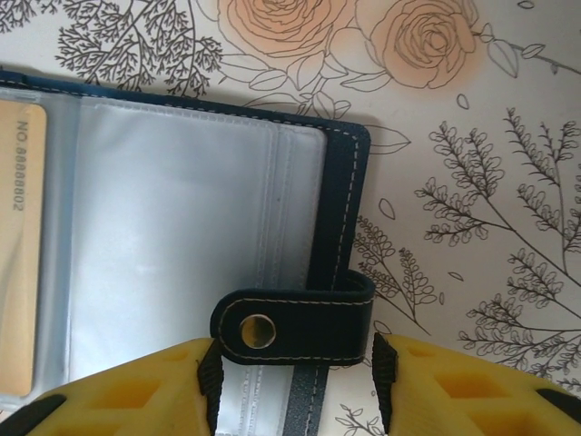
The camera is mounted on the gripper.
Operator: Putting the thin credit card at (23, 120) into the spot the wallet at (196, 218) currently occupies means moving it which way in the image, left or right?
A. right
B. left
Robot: A
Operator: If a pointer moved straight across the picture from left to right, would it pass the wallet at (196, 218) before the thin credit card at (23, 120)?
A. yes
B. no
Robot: B
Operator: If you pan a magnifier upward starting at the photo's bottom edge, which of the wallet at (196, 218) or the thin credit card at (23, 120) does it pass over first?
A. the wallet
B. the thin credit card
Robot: A
